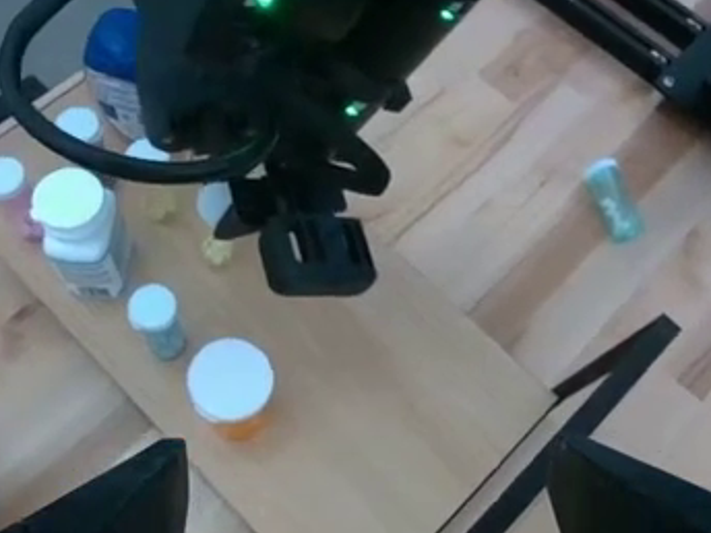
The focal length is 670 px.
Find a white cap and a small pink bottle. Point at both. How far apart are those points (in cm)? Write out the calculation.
White cap: at (230, 374), depth ≈ 35.7 cm
Small pink bottle: at (5, 189), depth ≈ 39.4 cm
Gap in the image plane ≈ 17.5 cm
Depth gap = 39.4 - 35.7 = 3.7 cm
Distance = √(gap in the image plane² + depth gap²) = √(17.5² + 3.7²) = 17.9 cm
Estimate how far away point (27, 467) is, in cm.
44.4
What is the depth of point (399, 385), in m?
0.431
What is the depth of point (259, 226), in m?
0.324
